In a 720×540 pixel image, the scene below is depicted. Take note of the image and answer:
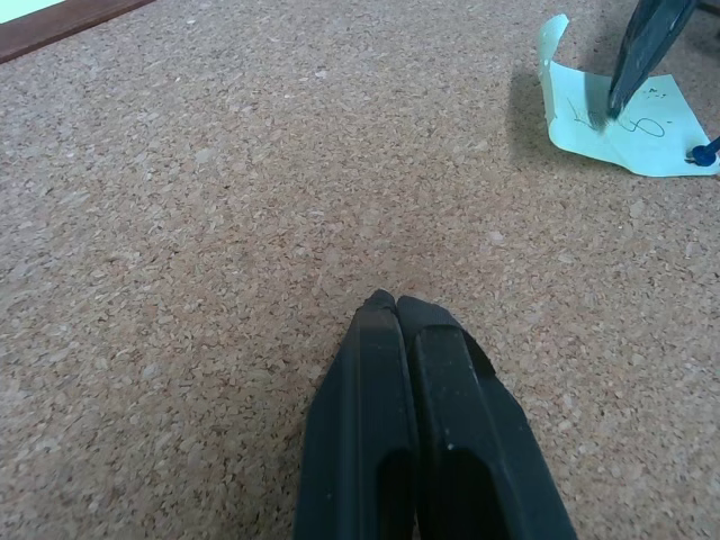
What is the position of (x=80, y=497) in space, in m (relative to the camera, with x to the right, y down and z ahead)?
(-0.052, 0.042, 0.081)

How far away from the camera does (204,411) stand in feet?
0.299

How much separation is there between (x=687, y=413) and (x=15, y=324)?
15.1cm

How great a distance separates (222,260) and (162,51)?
0.095m

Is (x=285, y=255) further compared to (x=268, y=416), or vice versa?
(x=285, y=255)

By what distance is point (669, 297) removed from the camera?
4.45 inches

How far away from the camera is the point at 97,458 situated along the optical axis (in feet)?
0.279

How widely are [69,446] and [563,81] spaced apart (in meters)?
0.180

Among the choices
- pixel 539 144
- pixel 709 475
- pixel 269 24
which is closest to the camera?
pixel 709 475

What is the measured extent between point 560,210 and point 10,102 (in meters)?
0.170

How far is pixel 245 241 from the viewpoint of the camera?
0.114m

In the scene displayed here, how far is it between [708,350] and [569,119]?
8.1 centimetres

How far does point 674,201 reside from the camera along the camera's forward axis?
13.2cm

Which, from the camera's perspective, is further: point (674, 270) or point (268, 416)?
point (674, 270)

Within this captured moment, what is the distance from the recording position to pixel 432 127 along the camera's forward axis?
14.2 centimetres

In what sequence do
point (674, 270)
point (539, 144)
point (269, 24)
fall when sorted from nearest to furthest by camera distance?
1. point (674, 270)
2. point (539, 144)
3. point (269, 24)

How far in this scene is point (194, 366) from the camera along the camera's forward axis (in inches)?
3.77

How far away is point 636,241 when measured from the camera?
0.123 m

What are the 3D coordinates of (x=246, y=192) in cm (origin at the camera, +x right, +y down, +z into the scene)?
(-3.1, -2.2, 12.3)

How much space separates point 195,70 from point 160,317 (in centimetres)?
9.5

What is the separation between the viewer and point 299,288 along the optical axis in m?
0.108

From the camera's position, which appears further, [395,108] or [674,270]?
[395,108]

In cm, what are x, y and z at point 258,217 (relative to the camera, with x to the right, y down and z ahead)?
(-2.7, -1.5, 11.9)
